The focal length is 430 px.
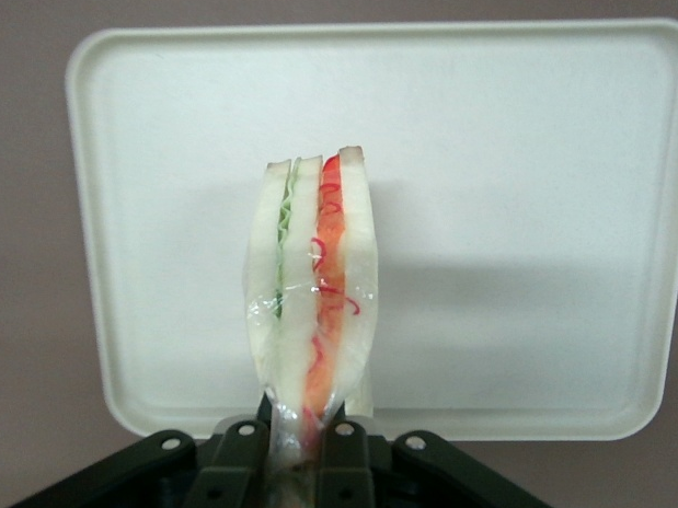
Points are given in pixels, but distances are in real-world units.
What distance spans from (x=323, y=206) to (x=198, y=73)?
0.161m

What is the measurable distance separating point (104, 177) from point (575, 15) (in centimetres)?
30.6

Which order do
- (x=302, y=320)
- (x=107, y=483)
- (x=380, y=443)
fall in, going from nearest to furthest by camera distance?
(x=107, y=483), (x=380, y=443), (x=302, y=320)

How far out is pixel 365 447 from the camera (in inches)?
4.29

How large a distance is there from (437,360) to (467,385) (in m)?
0.028

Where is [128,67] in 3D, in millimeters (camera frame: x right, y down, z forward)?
(-130, -115, 263)

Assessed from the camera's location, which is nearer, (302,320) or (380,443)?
(380,443)

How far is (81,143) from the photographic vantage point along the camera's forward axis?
26.9 centimetres

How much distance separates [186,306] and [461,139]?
21.0cm

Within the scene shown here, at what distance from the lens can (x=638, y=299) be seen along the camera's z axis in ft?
0.906

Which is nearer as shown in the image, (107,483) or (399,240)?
(107,483)

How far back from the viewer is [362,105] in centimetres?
26.2

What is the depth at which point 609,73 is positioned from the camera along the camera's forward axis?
254mm

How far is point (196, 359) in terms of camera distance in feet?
0.969

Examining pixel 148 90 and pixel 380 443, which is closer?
pixel 380 443

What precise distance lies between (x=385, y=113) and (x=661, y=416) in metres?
0.280

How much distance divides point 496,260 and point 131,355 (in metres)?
0.257

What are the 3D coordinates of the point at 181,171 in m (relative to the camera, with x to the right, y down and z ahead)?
(-0.101, -0.053, 0.273)

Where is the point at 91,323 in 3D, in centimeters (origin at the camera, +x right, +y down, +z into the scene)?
(-17.4, 4.9, 29.7)

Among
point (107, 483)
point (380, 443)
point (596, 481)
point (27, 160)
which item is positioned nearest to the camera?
point (107, 483)

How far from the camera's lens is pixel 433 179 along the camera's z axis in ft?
0.879

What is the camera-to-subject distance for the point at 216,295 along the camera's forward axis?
287 mm

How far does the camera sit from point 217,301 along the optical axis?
288 mm
